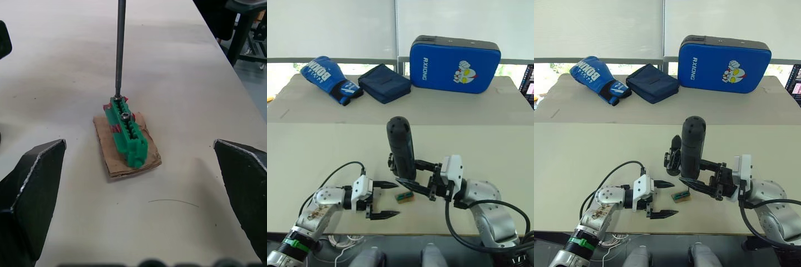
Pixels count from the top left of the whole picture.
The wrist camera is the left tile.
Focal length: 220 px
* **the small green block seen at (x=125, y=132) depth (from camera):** 11 centimeters
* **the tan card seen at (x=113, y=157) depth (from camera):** 11 centimeters
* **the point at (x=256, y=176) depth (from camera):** 7 centimeters
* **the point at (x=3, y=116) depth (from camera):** 13 centimeters
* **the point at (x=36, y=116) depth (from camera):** 14 centimeters
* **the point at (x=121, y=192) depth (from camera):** 10 centimeters
